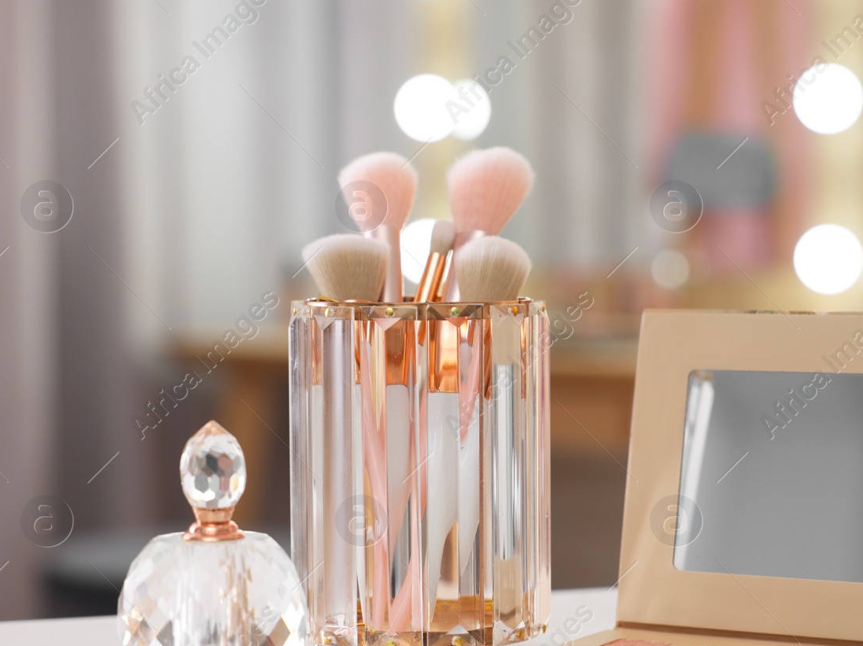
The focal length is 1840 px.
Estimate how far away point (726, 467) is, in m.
0.734
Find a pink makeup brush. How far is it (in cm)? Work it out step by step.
Position in the image: (484, 196)
Endpoints: (445, 299), (507, 148)
Apparent span = sqrt((507 - 445)**2 + (299 - 148)**2) = 163 px
Real span ~ 6.3 cm
Depth = focal length * real span / apparent span = 1840 * 6.3 / 163 = 71.1 cm
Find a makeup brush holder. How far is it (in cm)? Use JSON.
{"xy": [422, 473], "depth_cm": 67.6}
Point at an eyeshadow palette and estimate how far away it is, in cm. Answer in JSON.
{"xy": [800, 532], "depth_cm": 71.4}
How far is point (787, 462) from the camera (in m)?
0.726
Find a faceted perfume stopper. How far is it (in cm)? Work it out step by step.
Position in the image: (212, 468)
Endpoints: (211, 420), (214, 508)
Apparent span = sqrt((214 - 211)**2 + (508 - 420)**2) = 88 px
Real span ~ 3.1 cm
Depth = focal length * real span / apparent span = 1840 * 3.1 / 88 = 64.8 cm
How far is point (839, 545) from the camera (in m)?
0.707
